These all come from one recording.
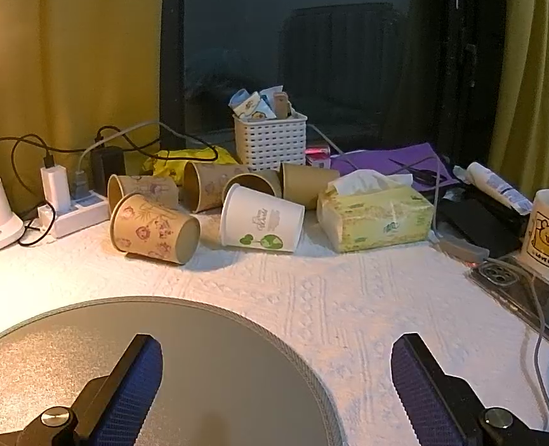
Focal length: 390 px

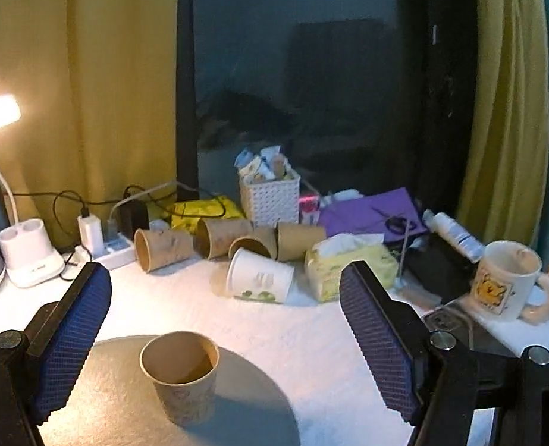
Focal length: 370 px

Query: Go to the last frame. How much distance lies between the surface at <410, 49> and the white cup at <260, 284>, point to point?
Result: Roughly 96.4 centimetres in a straight line.
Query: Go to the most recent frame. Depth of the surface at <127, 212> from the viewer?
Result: Around 59.9 centimetres.
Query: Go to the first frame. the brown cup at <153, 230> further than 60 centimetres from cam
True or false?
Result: False
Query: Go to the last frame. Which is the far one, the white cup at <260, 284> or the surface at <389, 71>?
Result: The more distant is the surface at <389, 71>.
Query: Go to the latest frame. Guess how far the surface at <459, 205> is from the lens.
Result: It's roughly 110.0 centimetres from the lens.
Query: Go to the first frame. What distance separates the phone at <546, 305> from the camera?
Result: 31.7 centimetres from the camera.
